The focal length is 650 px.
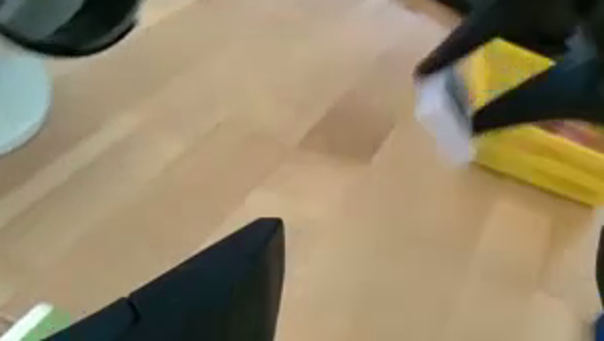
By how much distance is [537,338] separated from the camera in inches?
15.39

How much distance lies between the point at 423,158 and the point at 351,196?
0.08 m

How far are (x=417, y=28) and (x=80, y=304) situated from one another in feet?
1.36

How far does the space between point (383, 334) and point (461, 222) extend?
11.8 centimetres

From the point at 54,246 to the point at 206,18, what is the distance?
23.7cm

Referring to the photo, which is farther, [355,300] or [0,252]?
[355,300]

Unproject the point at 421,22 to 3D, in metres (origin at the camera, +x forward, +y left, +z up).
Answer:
(0.622, -0.119, 0.146)

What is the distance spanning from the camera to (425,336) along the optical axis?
0.37 m

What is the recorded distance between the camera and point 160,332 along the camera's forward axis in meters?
0.07

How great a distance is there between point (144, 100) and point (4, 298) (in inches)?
6.20

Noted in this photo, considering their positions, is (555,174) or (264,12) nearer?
(555,174)

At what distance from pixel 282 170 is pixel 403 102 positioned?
14.6cm

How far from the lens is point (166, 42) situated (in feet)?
1.55

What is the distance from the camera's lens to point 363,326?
0.36 metres

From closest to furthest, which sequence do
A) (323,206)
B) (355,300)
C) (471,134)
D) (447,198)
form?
(471,134) → (355,300) → (323,206) → (447,198)

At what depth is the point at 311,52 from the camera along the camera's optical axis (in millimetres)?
524

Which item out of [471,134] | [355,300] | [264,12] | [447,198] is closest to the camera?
[471,134]

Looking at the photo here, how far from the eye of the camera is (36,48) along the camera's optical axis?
268mm

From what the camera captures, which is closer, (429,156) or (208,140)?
(208,140)

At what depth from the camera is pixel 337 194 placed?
0.42 metres

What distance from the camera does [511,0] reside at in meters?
0.28

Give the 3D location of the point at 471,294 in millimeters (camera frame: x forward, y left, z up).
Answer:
(399, -107, -77)

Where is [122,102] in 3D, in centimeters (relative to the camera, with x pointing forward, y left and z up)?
(41.9, 11.1, 4.3)
